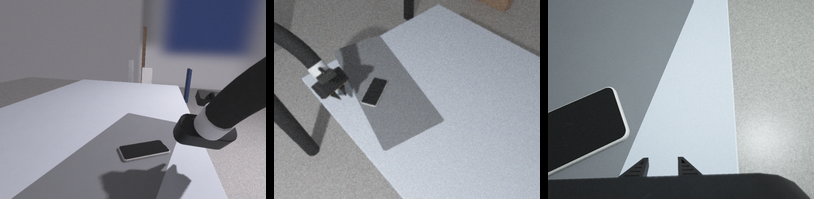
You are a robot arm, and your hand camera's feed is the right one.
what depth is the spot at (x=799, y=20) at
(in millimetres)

1142

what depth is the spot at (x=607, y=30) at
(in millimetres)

266

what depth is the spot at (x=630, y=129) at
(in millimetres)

194

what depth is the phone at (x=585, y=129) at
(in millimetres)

190

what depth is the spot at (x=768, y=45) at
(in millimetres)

1072

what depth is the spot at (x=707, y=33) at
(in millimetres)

247

